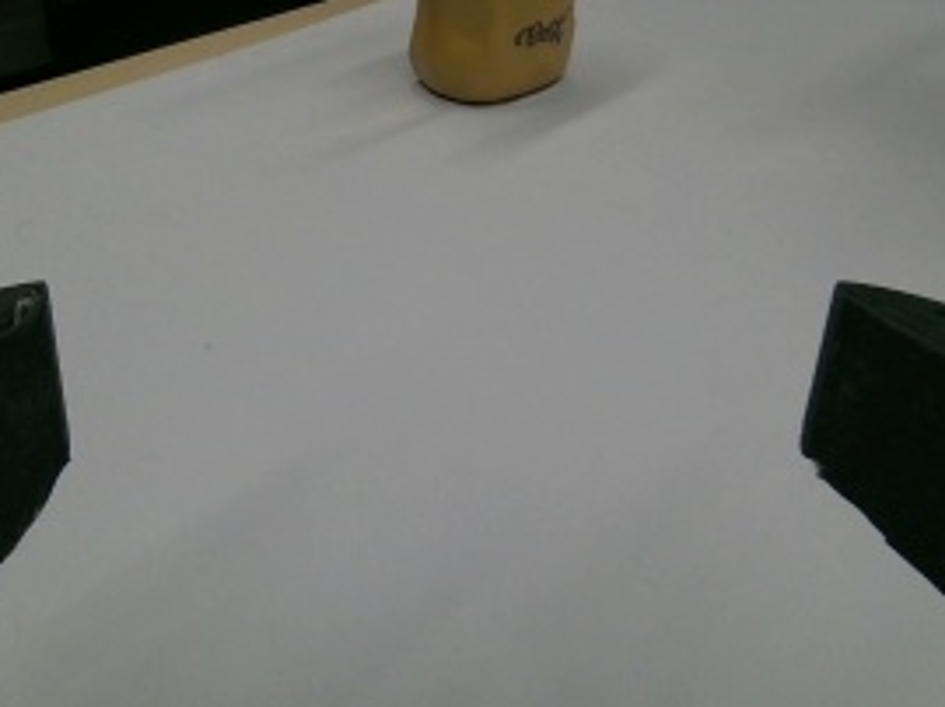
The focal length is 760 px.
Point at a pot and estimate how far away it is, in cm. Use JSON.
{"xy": [495, 1], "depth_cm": 34.8}
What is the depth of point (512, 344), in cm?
23.4
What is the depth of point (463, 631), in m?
0.159
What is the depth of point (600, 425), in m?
0.206
